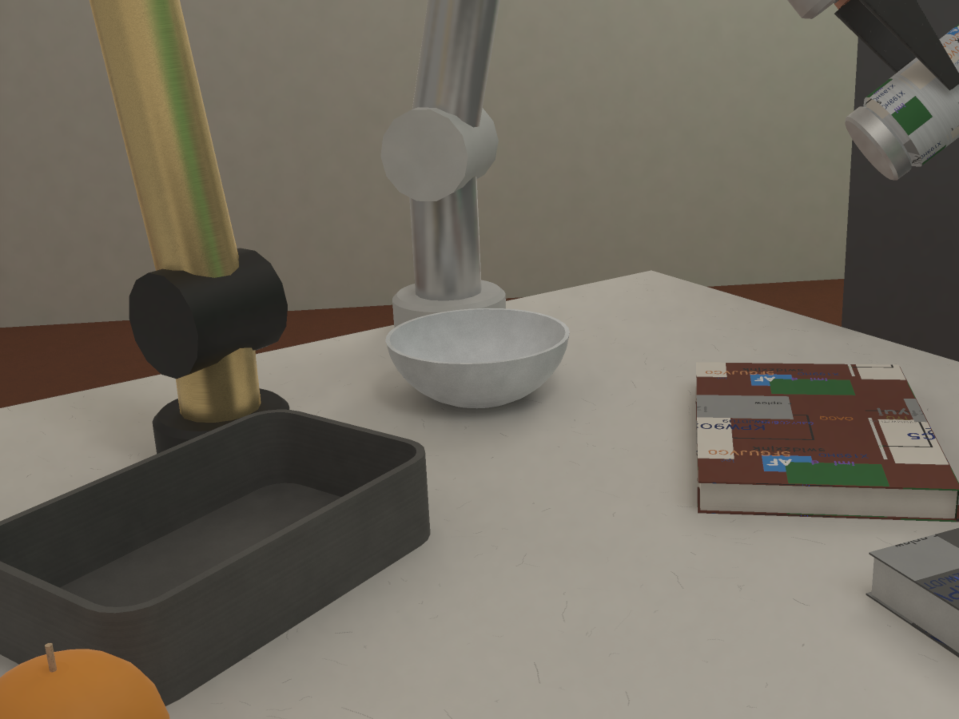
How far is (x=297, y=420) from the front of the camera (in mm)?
694

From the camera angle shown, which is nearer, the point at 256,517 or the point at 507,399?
the point at 256,517

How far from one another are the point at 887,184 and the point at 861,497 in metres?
0.704

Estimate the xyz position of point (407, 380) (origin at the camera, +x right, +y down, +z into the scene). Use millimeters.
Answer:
(-50, 15, 820)

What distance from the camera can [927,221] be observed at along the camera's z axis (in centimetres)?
121.9

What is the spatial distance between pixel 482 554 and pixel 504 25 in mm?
3041

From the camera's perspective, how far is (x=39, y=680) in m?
0.409

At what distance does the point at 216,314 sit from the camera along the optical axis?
693mm

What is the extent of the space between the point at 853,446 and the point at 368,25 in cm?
298.7

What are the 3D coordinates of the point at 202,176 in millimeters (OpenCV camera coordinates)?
(-163, -107, 694)

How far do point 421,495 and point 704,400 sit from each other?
22.9 cm

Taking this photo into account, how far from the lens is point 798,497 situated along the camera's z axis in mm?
646

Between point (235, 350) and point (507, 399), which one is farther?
point (507, 399)

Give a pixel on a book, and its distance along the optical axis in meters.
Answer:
(817, 443), 0.693 meters

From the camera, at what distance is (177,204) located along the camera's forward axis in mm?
689

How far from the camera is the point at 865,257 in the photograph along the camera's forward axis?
1.299m

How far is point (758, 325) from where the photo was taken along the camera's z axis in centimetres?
97.8

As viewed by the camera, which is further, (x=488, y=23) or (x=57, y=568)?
(x=488, y=23)

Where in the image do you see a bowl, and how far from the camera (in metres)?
(478,346), 0.894 metres
